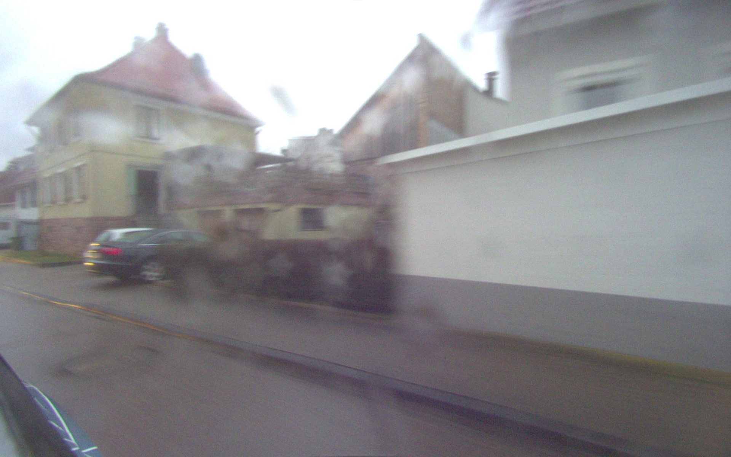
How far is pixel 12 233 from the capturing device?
99.0ft

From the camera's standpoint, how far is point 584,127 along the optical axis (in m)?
3.89

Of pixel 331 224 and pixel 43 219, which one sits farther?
pixel 43 219

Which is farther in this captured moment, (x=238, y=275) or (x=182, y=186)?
(x=182, y=186)

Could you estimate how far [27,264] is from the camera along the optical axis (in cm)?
1527

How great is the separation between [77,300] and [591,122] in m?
9.25

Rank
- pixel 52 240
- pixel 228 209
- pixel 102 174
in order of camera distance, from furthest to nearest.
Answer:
pixel 52 240 → pixel 102 174 → pixel 228 209

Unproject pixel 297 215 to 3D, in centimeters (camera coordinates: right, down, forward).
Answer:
(-219, -39, 1322)

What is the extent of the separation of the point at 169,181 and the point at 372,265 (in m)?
16.3

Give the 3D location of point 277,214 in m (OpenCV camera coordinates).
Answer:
(-2.73, -0.42, 12.56)

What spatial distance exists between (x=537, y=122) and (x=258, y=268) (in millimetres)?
5211

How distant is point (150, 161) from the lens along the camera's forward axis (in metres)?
18.4

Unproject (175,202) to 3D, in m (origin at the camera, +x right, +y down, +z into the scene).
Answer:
(-8.70, -1.13, 17.96)

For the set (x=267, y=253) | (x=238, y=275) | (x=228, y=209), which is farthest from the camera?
(x=228, y=209)

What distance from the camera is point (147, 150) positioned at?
59.9 ft

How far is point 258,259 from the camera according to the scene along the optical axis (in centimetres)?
712

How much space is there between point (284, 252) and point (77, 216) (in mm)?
16166

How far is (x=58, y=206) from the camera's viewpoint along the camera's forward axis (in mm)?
20195

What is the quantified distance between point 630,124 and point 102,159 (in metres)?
19.3

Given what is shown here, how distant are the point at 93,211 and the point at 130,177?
7.12ft

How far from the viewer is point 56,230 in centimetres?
2064

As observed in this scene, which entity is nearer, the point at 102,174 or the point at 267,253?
the point at 267,253

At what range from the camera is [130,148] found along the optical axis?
17621mm
